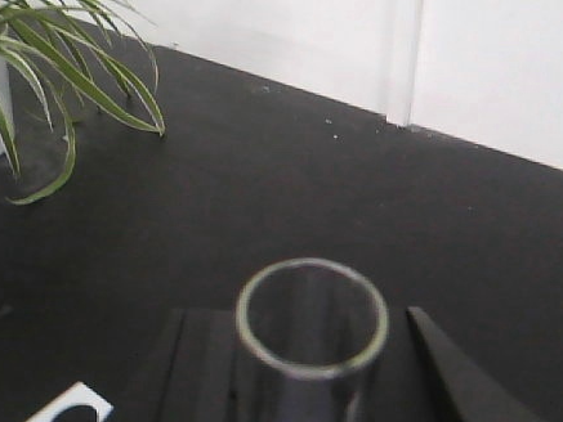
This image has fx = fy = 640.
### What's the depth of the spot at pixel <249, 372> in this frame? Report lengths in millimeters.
approx. 90mm

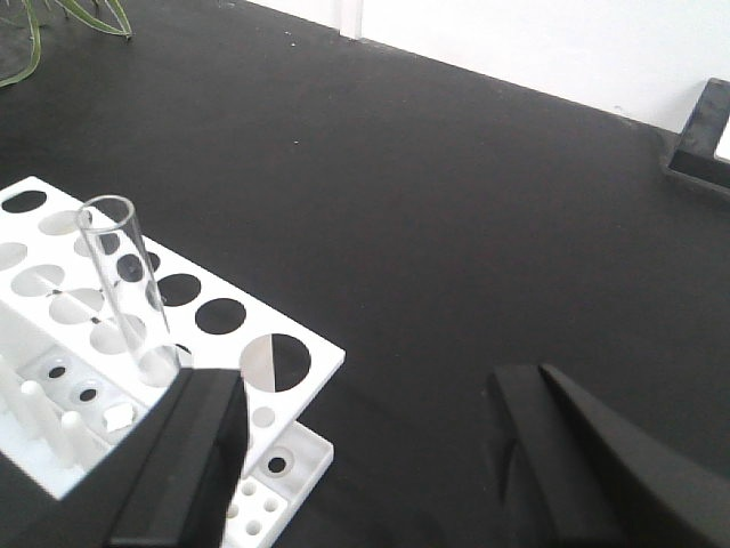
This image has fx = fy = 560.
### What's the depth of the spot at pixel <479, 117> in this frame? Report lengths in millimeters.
approx. 636mm

